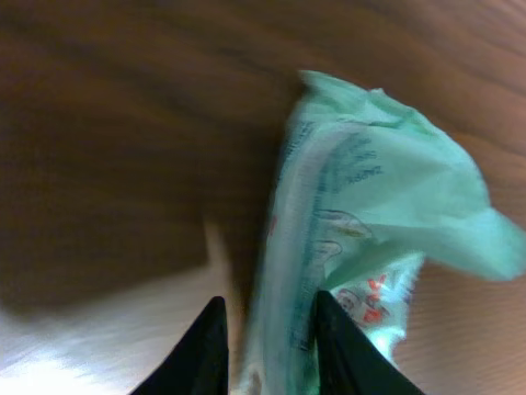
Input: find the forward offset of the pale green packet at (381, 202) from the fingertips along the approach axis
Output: 3.7 cm ahead.
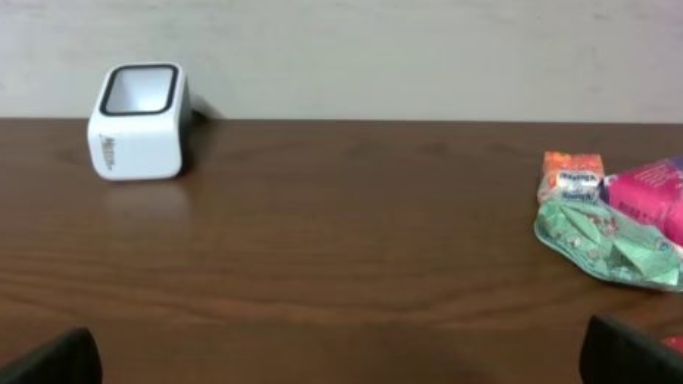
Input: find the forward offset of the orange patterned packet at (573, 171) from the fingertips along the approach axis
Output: 33.3 cm ahead.
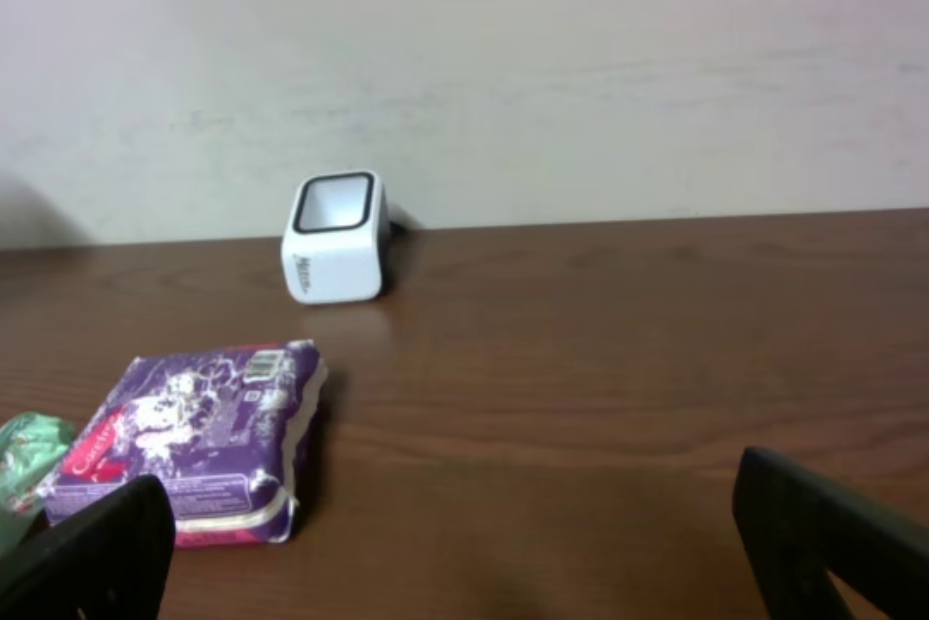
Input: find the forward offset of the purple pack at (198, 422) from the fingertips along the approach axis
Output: 17.3 cm ahead.
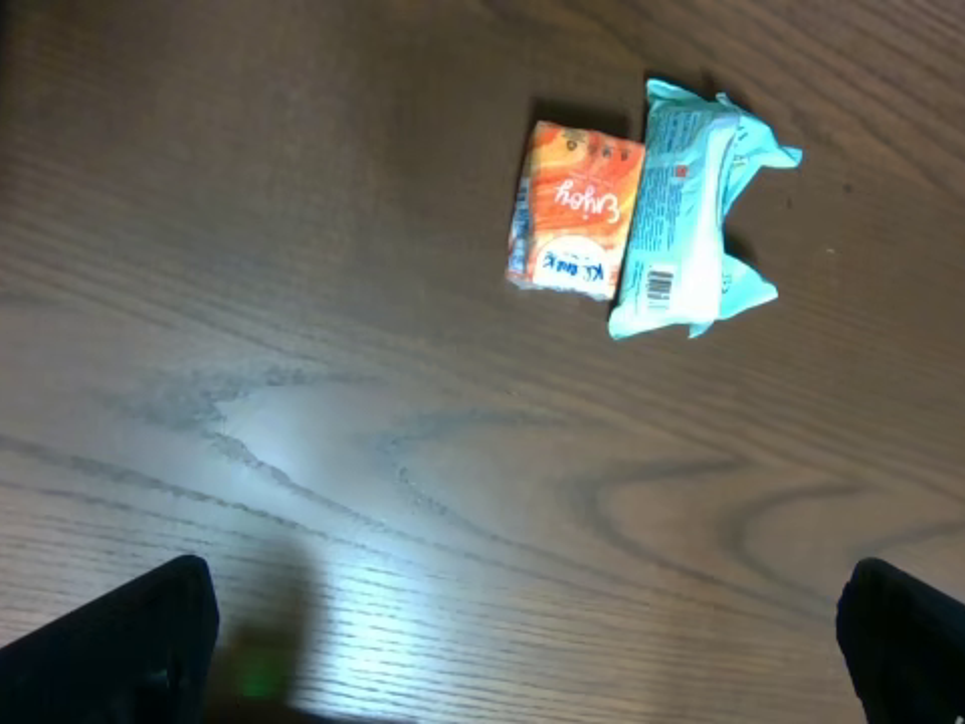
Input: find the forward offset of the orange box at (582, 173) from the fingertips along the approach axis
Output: 23.4 cm ahead.
